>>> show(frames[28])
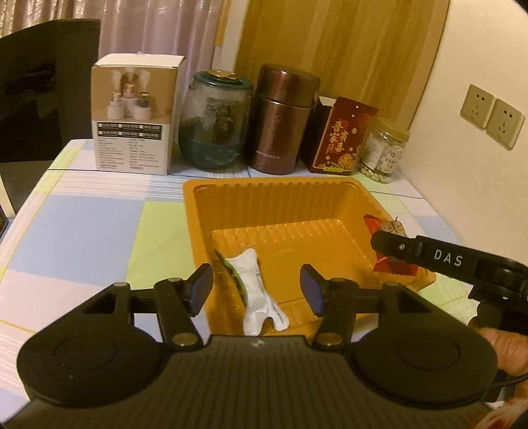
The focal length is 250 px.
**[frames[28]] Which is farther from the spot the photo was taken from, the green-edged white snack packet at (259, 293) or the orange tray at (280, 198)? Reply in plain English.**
Of the green-edged white snack packet at (259, 293) and the orange tray at (280, 198), the camera is farther from the orange tray.

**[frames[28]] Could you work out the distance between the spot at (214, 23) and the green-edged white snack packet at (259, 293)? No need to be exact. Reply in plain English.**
The distance from the spot at (214, 23) to the green-edged white snack packet at (259, 293) is 1227mm.

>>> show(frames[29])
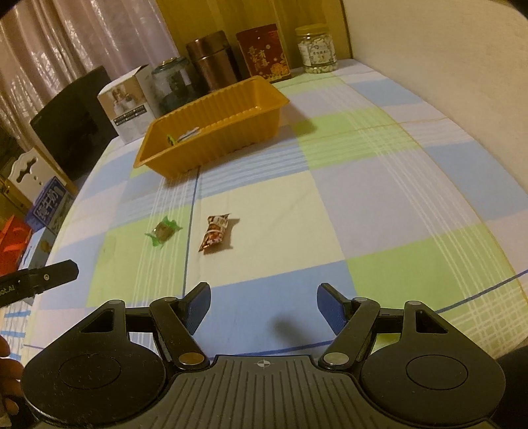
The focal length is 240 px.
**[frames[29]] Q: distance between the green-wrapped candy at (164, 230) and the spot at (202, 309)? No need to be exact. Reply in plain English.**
The green-wrapped candy at (164, 230) and the spot at (202, 309) are 236mm apart.

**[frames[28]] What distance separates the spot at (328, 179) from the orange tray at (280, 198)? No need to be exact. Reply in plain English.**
The estimated distance from the orange tray at (280, 198) to the spot at (328, 179) is 85mm.

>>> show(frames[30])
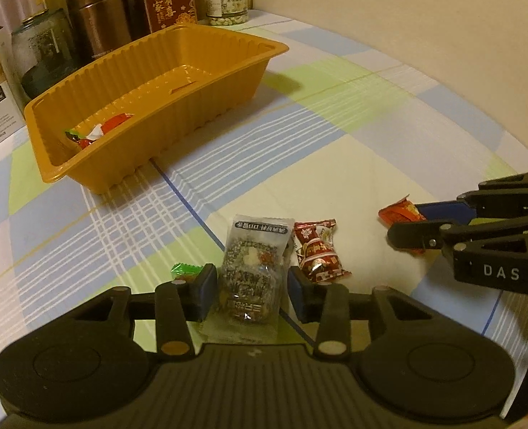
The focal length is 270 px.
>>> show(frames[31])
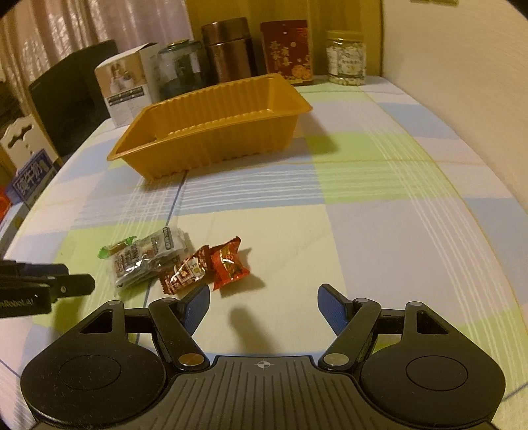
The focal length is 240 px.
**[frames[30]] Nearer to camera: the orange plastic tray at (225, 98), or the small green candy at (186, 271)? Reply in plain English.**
In the depth comparison of the orange plastic tray at (225, 98) and the small green candy at (186, 271), the closer one is the small green candy.

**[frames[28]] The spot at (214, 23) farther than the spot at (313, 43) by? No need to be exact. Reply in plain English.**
How much farther the spot at (214, 23) is than the spot at (313, 43) from the camera: 527mm.

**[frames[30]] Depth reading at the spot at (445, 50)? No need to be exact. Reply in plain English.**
The spot at (445, 50) lies at roughly 324mm from the camera.

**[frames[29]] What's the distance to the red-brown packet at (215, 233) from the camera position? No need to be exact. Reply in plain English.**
Judging by eye, the red-brown packet at (215, 233) is 283mm from the camera.

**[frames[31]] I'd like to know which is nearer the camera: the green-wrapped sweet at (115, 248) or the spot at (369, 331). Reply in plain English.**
Between the green-wrapped sweet at (115, 248) and the spot at (369, 331), the lens is nearest to the spot at (369, 331).

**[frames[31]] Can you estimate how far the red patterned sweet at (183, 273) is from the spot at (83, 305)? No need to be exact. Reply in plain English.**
The distance separating the spot at (83, 305) and the red patterned sweet at (183, 273) is roughly 132mm.

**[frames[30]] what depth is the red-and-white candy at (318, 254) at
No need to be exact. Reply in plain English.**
Measured from the camera, the red-and-white candy at (318, 254) is 174mm away.

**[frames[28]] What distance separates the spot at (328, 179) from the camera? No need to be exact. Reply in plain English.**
The z-distance from the camera to the spot at (328, 179) is 367mm.

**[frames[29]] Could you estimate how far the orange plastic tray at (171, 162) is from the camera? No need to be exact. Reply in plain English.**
The camera sees the orange plastic tray at (171, 162) at a depth of 387mm.

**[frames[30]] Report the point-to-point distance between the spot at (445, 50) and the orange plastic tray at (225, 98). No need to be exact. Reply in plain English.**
The estimated distance from the orange plastic tray at (225, 98) to the spot at (445, 50) is 407mm.

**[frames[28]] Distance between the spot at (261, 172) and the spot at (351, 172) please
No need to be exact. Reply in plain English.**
The straight-line distance between the spot at (261, 172) and the spot at (351, 172) is 217mm.

